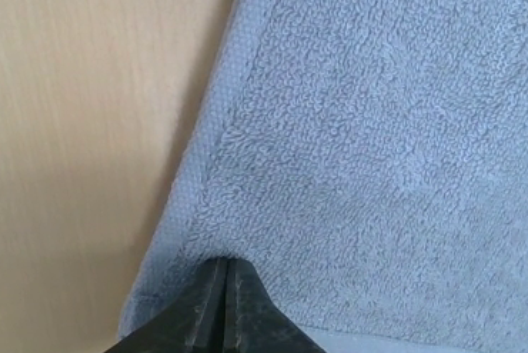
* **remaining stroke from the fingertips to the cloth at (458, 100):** 32 millimeters
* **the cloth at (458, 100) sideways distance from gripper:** Right 61 millimeters
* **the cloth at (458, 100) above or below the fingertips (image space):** Above
